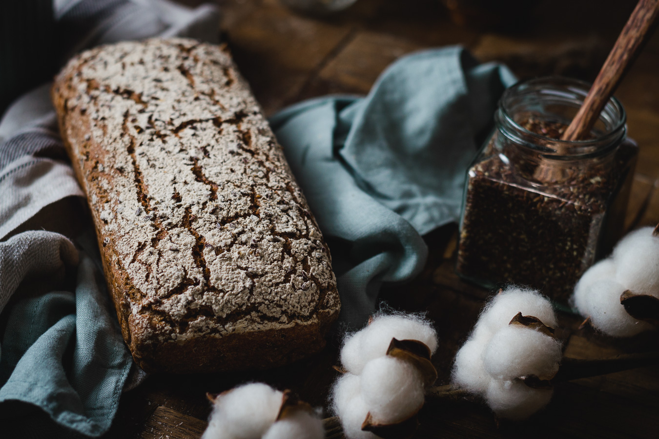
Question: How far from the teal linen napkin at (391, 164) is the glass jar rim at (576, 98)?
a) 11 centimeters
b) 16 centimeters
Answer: a) 11 centimeters

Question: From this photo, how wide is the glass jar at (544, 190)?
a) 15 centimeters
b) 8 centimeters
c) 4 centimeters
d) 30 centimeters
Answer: b) 8 centimeters

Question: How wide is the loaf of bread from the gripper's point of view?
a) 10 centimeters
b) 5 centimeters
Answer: a) 10 centimeters

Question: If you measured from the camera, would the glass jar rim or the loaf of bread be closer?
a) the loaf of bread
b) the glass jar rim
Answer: a) the loaf of bread

